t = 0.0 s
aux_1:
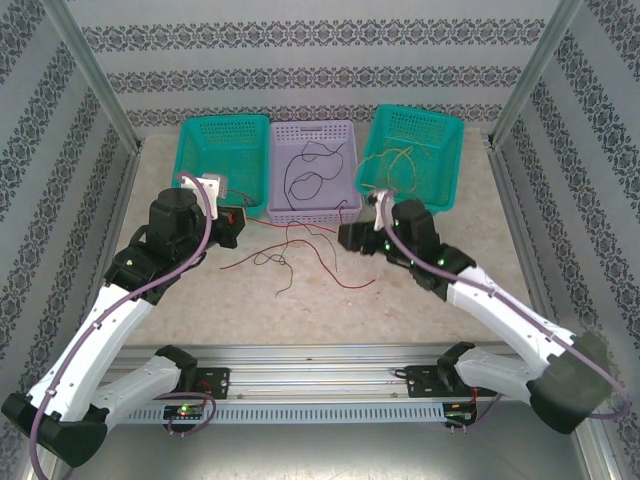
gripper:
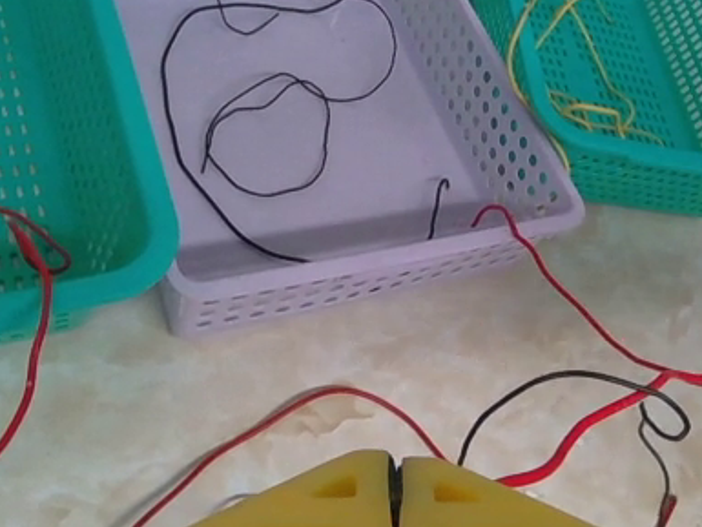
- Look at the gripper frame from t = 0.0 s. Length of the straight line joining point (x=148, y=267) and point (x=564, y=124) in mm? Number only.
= 268
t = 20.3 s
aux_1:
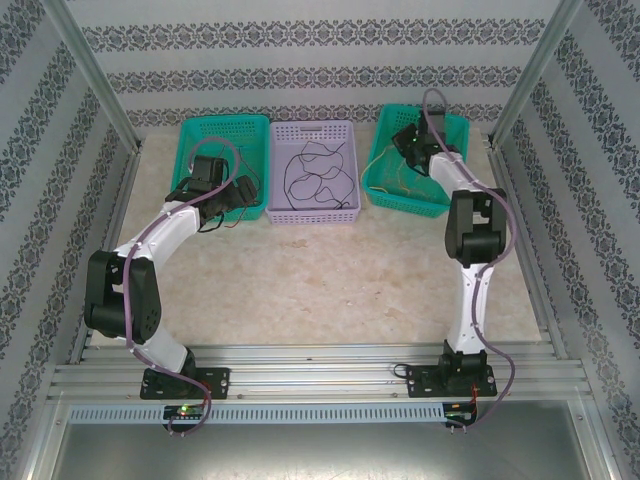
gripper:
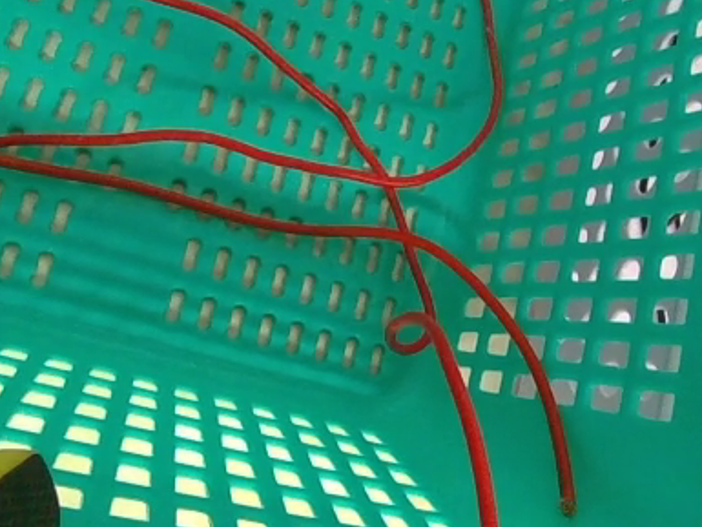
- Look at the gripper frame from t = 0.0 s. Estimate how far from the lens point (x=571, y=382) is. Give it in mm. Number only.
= 469
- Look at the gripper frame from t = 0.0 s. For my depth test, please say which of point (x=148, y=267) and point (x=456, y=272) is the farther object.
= point (x=456, y=272)
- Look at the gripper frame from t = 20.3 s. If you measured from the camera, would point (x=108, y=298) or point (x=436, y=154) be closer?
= point (x=108, y=298)
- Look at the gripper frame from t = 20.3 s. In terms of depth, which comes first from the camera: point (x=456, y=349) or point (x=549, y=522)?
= point (x=549, y=522)
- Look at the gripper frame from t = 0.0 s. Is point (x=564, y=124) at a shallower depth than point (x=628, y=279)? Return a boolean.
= True
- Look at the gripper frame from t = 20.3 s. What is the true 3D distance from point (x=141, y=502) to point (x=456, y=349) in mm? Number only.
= 116
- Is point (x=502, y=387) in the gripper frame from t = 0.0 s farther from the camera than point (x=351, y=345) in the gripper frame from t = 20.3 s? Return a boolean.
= True
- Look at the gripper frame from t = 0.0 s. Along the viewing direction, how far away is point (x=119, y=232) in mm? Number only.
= 359
